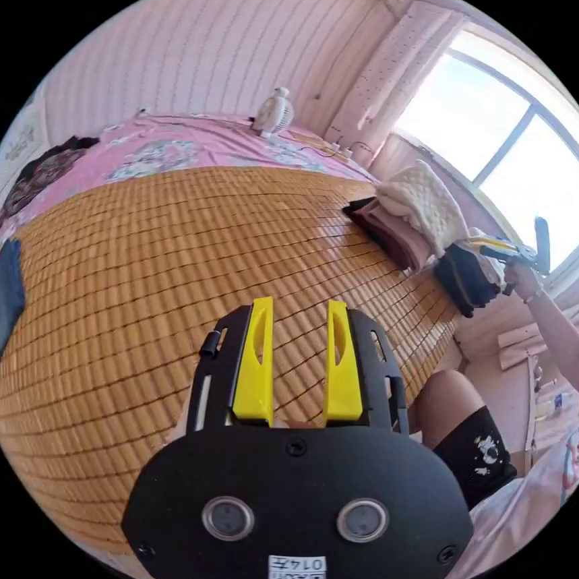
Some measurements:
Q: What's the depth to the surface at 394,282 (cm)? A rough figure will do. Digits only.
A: 45
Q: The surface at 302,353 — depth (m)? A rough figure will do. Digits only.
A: 0.27
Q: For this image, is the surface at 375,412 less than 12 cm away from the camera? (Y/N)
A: Y.
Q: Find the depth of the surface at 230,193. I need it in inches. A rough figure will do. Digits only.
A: 17
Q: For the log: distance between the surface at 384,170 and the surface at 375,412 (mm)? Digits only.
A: 1830
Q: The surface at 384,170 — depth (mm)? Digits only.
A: 1321
